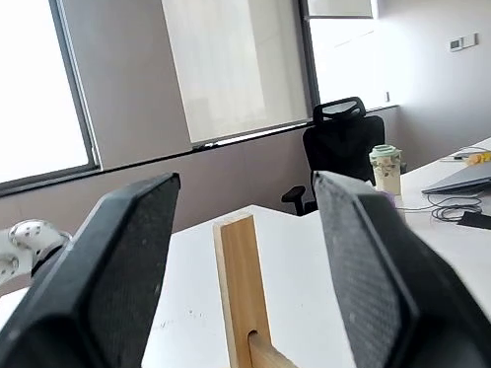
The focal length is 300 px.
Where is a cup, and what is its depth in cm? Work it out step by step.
Pixel: (385, 156)
Edges: (374, 170), (399, 170)
Span in the image = 399 − 374 = 25 px
True span ≈ 7.4 cm
Distance from the camera = focal length × true span ÷ span in the image = 300 × 7.4 ÷ 25 = 88.8 cm
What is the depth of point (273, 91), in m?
2.05
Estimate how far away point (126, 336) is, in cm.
6.8
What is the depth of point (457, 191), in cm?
84.9
